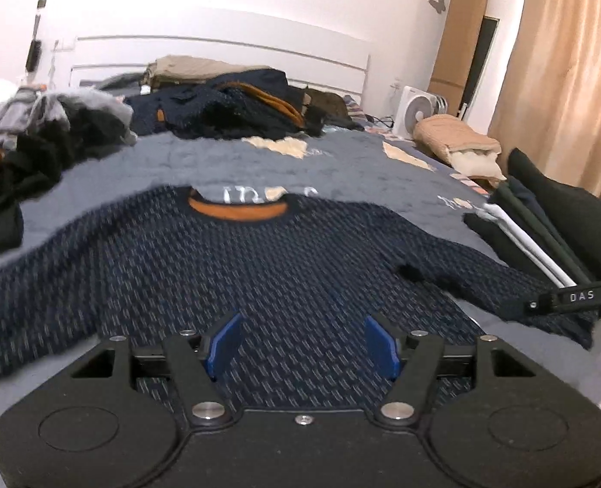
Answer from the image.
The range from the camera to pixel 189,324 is 271mm.
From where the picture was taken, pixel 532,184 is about 524mm away.
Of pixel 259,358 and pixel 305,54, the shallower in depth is pixel 259,358.
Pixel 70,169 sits 503mm from the camera.
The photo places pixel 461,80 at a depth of 1695mm.
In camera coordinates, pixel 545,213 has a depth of 495mm.
